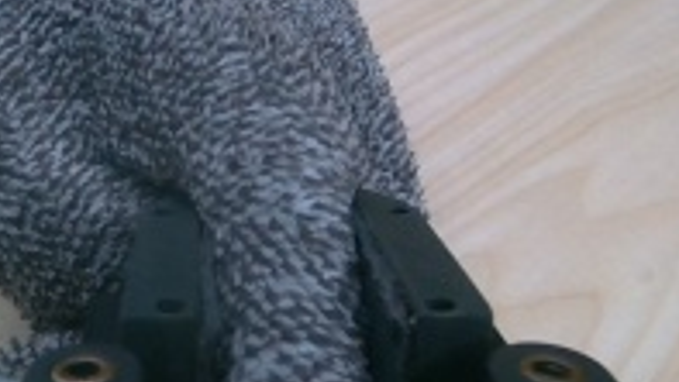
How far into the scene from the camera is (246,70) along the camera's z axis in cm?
10.3

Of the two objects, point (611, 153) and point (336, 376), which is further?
point (611, 153)

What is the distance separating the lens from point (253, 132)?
0.10m

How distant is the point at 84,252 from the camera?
0.10 m

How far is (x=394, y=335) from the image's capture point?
0.08 meters

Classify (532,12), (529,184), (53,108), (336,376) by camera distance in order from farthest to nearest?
1. (532,12)
2. (529,184)
3. (53,108)
4. (336,376)

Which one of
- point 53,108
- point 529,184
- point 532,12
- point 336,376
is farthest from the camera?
point 532,12

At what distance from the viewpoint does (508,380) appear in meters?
0.07

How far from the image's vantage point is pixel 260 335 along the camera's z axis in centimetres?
8.2

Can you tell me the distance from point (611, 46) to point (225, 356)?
0.18 metres

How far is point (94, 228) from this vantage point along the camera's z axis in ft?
0.31

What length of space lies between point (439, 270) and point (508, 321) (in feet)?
0.29

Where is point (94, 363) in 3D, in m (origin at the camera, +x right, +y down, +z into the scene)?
(-0.023, 0.016, 0.068)

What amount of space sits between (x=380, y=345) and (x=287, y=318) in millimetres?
10

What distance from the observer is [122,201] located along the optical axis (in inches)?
3.91

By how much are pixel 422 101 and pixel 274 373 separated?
0.13 m

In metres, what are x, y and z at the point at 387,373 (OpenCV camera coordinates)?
(0.005, 0.019, 0.079)

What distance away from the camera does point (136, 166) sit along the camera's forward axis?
102 mm

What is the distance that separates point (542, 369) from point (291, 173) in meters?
0.04

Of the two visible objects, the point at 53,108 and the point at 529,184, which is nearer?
the point at 53,108

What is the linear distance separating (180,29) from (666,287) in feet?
0.43

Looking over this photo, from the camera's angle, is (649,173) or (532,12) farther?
(532,12)

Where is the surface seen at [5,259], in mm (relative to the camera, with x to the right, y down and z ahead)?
(-46, 9, 97)
